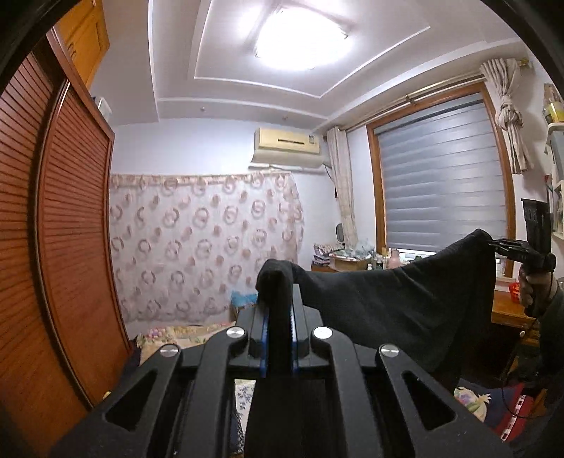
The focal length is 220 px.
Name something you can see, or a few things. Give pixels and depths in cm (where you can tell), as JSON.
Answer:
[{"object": "air conditioner", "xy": [287, 150], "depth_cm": 228.8}, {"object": "black garment", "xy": [395, 303]}, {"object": "window blind", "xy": [441, 176]}, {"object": "patterned curtain", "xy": [204, 247], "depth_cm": 213.5}]

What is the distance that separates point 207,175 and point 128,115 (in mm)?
1135

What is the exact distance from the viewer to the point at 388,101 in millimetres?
1669

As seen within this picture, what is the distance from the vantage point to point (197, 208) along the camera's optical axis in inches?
82.31

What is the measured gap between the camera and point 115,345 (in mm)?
827

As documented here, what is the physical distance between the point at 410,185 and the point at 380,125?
74.9 centimetres

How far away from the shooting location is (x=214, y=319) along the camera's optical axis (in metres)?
2.17

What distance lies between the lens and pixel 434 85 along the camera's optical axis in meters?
1.18

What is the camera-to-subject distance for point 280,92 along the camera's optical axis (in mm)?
1773

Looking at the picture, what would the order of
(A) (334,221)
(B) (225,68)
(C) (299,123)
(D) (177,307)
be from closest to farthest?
(B) (225,68), (D) (177,307), (C) (299,123), (A) (334,221)

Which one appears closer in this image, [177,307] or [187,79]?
[187,79]

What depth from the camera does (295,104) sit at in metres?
2.01

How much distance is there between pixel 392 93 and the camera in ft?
4.99

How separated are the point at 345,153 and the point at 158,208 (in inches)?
85.78

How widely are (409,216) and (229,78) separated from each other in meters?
2.11

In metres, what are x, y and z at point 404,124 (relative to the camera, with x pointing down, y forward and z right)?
(-1.105, 1.722, 1.259)

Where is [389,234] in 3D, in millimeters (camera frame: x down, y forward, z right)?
(6, 2113, 1171)

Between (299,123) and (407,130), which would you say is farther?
(299,123)
